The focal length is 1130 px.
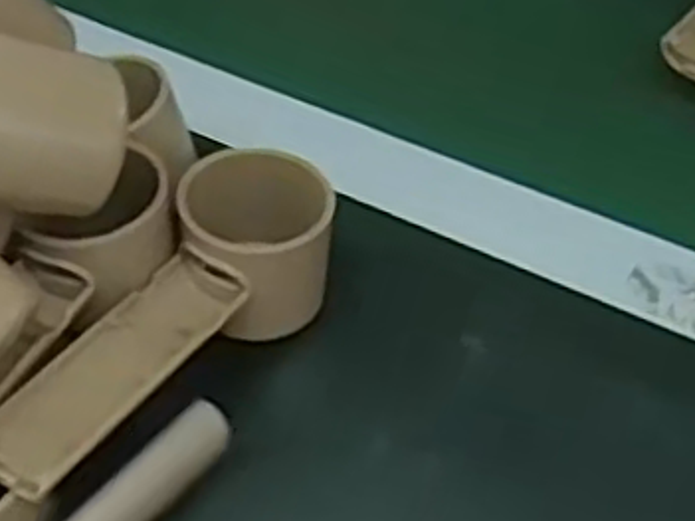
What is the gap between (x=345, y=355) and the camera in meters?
0.439

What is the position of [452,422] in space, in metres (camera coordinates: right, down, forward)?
(0.040, 0.062, 0.431)

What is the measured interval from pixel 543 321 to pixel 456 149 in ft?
1.183

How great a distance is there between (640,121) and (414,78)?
15.8cm

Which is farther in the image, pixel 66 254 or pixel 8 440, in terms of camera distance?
pixel 66 254

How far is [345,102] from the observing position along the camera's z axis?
797 millimetres

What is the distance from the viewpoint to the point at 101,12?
30.04 inches

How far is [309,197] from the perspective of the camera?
1.386ft

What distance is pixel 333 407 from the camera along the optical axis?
0.434 metres

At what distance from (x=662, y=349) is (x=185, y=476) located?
187 mm

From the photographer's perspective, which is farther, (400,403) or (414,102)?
(414,102)

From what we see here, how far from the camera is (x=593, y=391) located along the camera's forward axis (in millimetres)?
435

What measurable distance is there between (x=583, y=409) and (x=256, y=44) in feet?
1.405

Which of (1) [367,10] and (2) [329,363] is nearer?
(2) [329,363]

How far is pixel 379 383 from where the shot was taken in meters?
0.437

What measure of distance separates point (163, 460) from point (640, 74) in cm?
47.9

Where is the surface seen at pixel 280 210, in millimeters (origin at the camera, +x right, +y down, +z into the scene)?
(-25, -18, 420)

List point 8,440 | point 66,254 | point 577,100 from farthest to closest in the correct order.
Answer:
point 577,100 > point 66,254 > point 8,440

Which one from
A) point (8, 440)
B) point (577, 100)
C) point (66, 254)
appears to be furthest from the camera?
point (577, 100)

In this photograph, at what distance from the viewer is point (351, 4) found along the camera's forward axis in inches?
30.71

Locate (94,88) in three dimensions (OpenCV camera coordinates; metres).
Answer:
(-0.082, -0.056, 0.369)

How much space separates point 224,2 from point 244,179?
373 mm

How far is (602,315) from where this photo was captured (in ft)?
1.449
